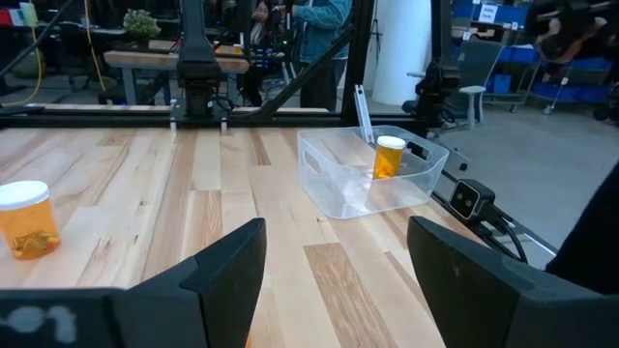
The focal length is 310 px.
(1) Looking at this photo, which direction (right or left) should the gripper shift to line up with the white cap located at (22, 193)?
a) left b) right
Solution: a
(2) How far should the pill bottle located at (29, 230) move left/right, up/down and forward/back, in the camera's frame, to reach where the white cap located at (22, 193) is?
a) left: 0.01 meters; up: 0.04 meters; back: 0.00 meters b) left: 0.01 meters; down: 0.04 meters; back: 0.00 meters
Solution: a
